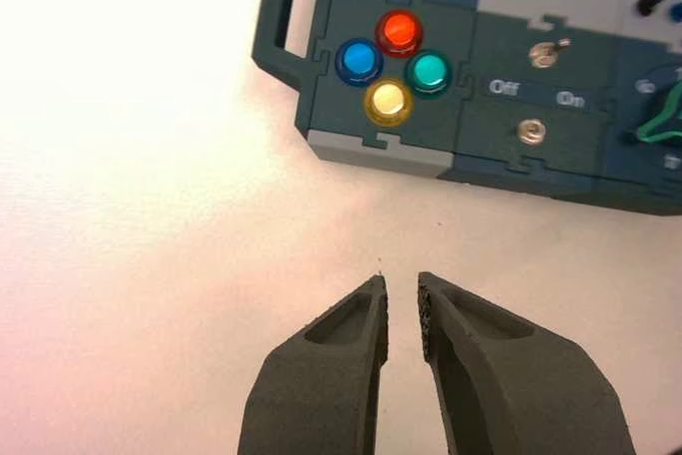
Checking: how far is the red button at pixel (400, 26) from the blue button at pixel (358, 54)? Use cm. 3.4
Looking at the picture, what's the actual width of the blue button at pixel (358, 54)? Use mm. 31
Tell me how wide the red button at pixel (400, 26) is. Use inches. 1.2
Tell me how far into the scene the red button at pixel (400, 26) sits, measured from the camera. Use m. 0.287
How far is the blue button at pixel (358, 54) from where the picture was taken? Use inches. 11.3
